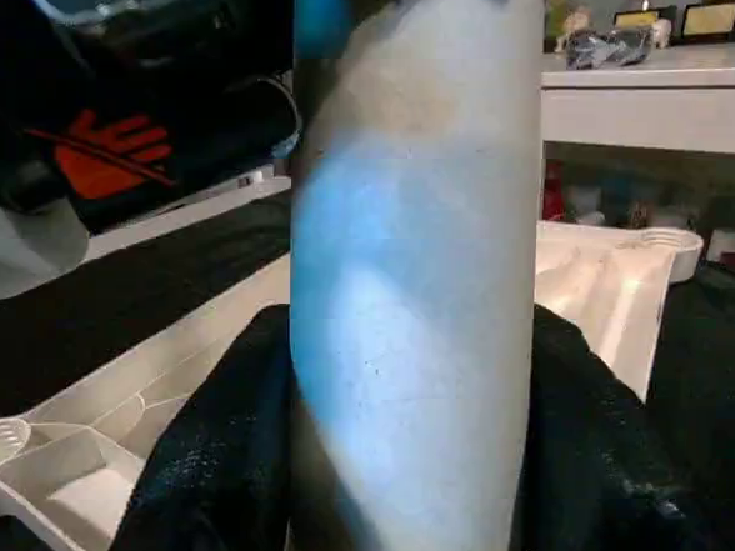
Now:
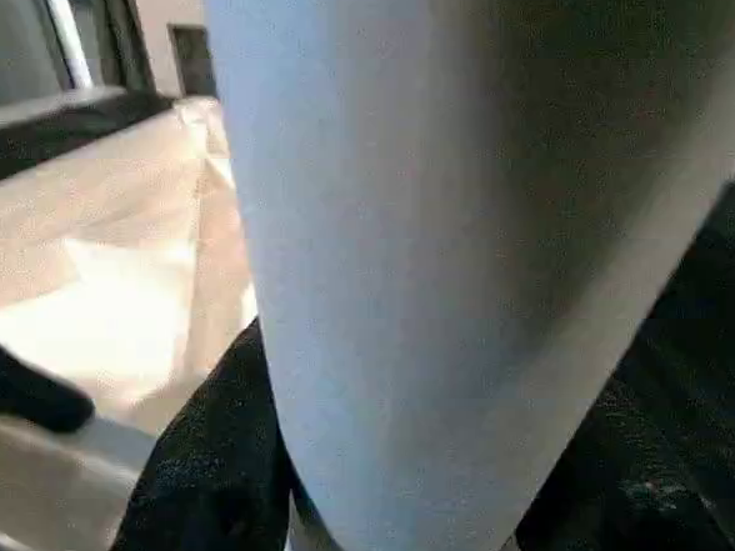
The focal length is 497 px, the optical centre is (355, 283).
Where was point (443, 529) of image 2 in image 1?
out of view
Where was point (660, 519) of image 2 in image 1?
on the gripper
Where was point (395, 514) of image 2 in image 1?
out of view
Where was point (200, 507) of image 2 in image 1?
on the gripper
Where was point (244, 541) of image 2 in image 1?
on the gripper
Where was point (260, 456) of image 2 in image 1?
on the gripper
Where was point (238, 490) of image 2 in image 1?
on the gripper
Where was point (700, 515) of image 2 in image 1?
on the gripper
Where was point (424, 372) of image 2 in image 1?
out of view
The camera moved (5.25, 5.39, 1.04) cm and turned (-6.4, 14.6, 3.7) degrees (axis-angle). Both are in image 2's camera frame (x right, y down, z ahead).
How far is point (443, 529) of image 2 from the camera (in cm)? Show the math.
In image 1: out of view, so can't triangulate
Depth by eye ≈ 7.0 cm
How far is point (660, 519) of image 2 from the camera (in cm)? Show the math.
In image 1: it moves with the camera, so can't triangulate
Depth by eye ≈ 6.3 cm
